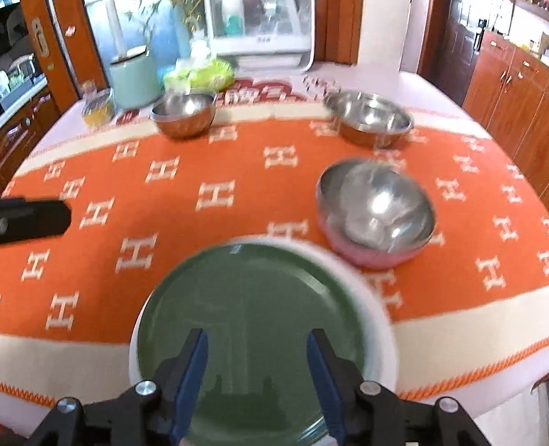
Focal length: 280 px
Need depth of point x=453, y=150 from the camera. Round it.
About 0.44 m.

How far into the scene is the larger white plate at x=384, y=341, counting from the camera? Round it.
It's 0.20 m away.

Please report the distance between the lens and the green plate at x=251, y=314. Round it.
Somewhere near 0.21 m.

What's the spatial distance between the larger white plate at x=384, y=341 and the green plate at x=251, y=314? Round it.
roughly 0.11 m

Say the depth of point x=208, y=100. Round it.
The depth is 0.43 m.

